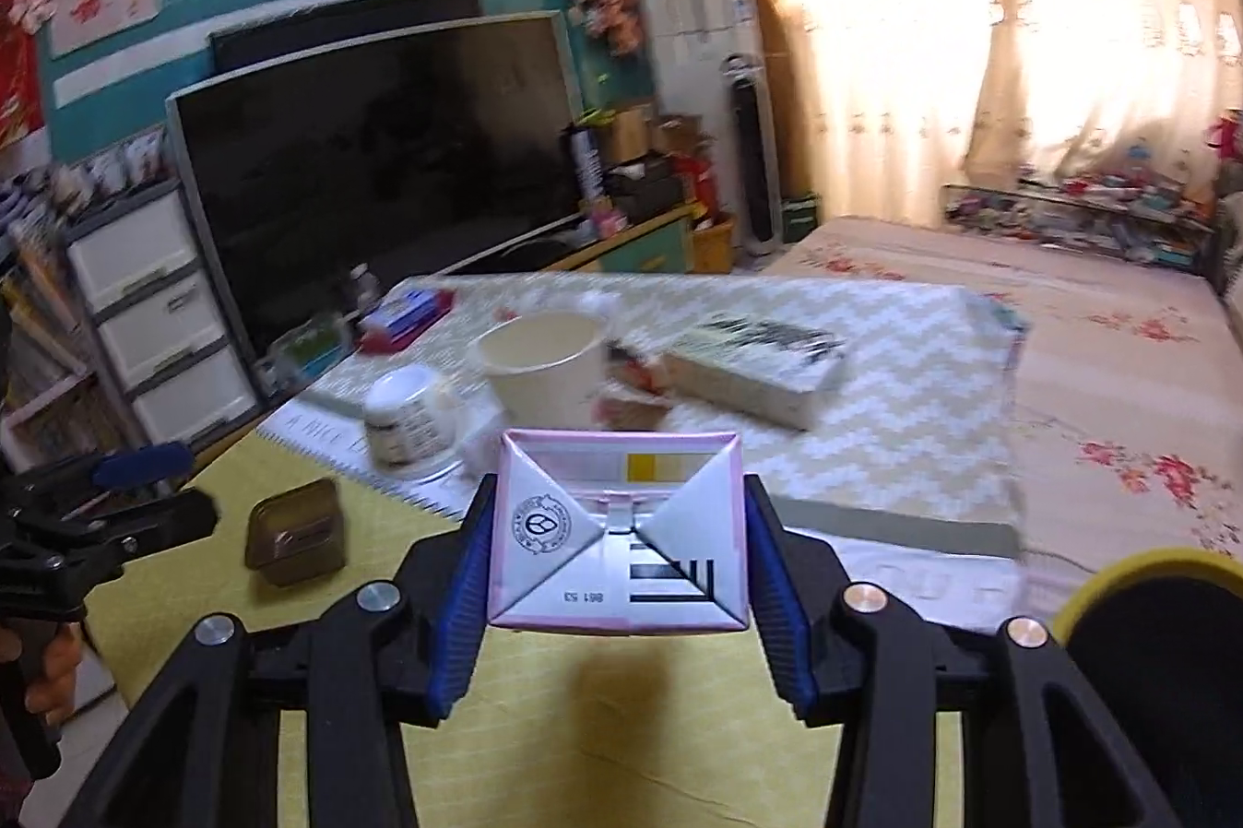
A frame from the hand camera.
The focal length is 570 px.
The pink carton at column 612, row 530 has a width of 4 cm.
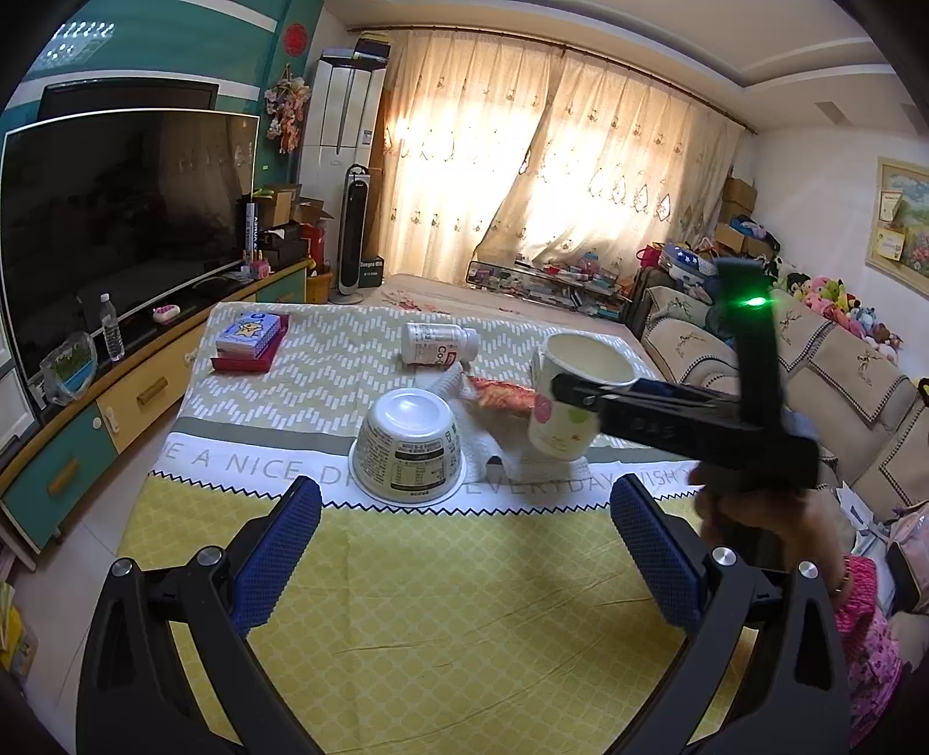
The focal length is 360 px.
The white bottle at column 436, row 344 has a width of 5 cm.
